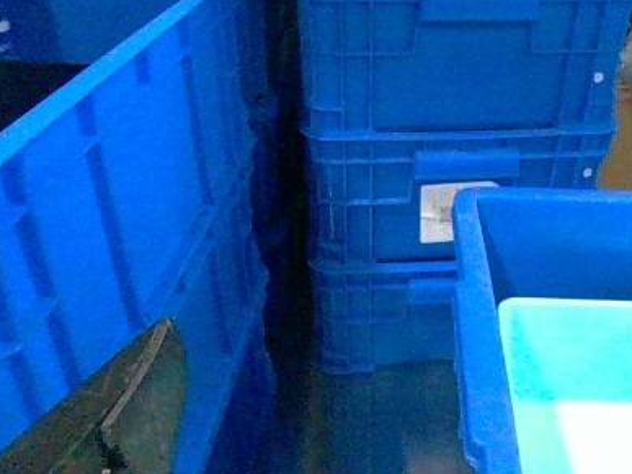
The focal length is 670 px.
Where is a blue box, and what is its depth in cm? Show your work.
Location: (430, 48)
Endpoints: (299, 19), (626, 34)
Span in the image = √((626 - 299)² + (34 - 19)²) = 327 px
True span ≈ 30.0 cm
Distance = focal length × true span / span in the image = 670 × 30.0 / 327 = 61.5 cm
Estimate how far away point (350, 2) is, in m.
0.566
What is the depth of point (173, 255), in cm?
44.4
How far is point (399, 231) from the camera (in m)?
0.694
